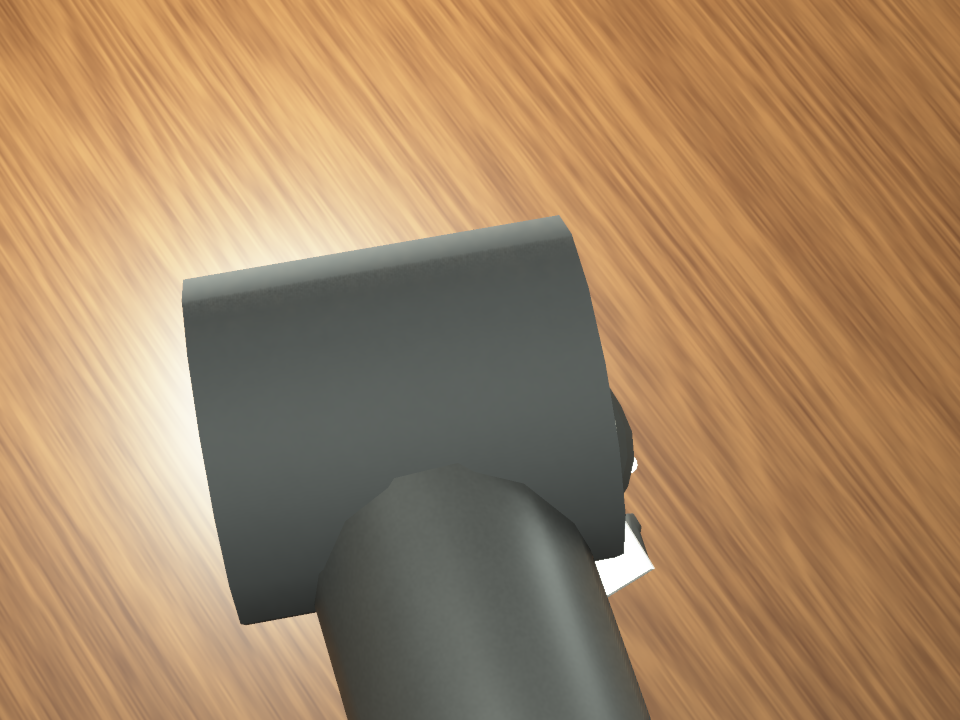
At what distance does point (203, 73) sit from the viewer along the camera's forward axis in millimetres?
1001

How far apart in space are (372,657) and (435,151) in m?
0.668

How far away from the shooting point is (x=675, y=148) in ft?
3.236

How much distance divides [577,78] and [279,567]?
0.682m

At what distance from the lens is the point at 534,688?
323mm

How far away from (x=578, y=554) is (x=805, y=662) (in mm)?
575

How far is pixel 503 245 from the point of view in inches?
13.93

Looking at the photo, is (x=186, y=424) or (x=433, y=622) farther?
(x=186, y=424)

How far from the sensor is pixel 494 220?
973mm

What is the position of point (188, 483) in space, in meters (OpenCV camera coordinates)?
(-0.129, 0.054, 0.926)

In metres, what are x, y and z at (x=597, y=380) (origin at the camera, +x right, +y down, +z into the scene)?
(0.019, 0.003, 0.340)

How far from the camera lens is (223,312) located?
347 millimetres

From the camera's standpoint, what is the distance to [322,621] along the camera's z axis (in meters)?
0.350

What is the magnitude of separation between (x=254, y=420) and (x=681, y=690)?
1.917ft

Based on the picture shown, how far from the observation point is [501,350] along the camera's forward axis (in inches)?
13.41

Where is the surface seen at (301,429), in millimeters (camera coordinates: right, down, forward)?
(-29, 11, 337)

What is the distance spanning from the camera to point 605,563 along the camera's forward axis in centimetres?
53.3

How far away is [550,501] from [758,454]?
59.7 cm

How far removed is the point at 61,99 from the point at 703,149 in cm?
30.5

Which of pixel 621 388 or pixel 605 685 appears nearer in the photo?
pixel 605 685

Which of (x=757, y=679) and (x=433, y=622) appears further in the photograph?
(x=757, y=679)
